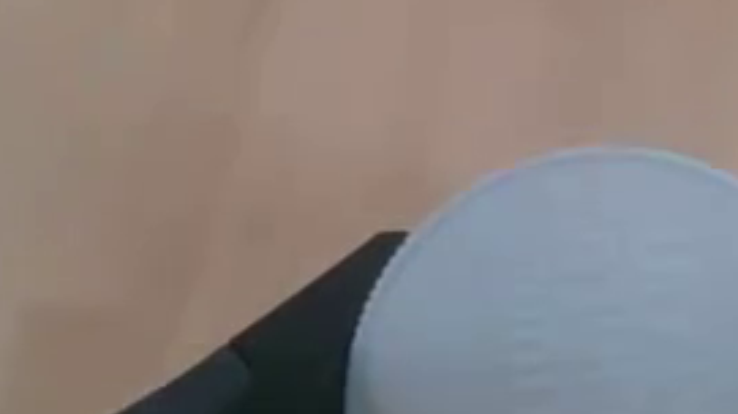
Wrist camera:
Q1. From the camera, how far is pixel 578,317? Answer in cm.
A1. I'd estimate 7.7 cm.

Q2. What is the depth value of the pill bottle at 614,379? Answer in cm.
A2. Approximately 7.6 cm.

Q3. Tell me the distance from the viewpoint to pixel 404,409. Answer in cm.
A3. Around 8.0 cm.

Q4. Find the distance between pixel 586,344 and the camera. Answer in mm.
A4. 77 mm from the camera.

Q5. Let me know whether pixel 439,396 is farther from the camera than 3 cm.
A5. yes

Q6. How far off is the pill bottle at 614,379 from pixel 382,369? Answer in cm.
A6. Roughly 2.0 cm.

